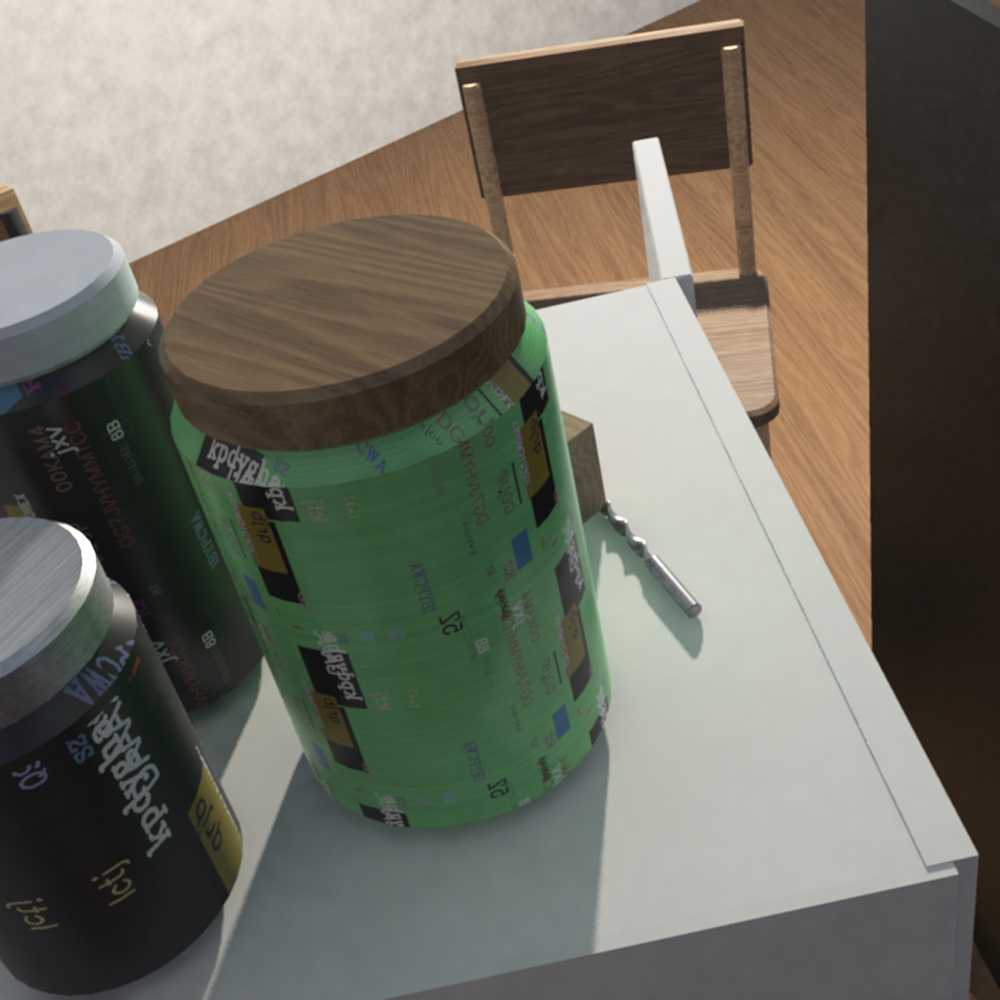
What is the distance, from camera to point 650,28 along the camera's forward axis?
445.8cm

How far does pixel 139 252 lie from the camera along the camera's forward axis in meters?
3.663

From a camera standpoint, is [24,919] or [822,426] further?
[822,426]

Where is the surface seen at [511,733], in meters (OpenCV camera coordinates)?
(0.003, 0.058, 0.309)

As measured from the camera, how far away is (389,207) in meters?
3.625

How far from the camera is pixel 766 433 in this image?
171.3 centimetres

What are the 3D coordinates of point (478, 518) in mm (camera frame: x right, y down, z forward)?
(-5, 4, 272)

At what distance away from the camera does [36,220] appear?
135.64 inches

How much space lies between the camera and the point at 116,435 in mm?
323

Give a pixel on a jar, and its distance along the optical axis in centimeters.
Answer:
(397, 511), 26.2 centimeters

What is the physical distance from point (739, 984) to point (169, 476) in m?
0.197

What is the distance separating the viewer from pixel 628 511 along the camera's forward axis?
42.1 centimetres

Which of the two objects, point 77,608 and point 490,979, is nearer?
point 77,608

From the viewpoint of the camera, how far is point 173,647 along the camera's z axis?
0.361 metres

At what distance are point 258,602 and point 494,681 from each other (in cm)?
5.9

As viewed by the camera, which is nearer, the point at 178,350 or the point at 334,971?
the point at 178,350

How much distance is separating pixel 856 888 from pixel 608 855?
60mm

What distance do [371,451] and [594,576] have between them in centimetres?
15.6
